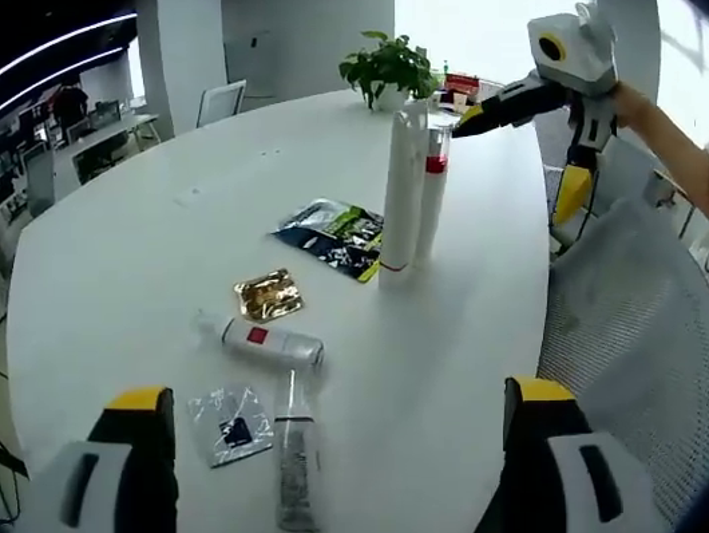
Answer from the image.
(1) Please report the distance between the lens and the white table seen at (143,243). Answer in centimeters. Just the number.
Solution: 34.9
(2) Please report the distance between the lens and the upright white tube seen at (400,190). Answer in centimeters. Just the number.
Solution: 21.4
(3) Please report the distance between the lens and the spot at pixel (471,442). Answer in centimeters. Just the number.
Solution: 17.7
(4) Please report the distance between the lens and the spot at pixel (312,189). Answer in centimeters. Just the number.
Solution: 46.3
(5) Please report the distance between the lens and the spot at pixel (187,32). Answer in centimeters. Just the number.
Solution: 159.8
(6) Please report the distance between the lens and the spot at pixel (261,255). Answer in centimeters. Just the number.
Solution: 33.5
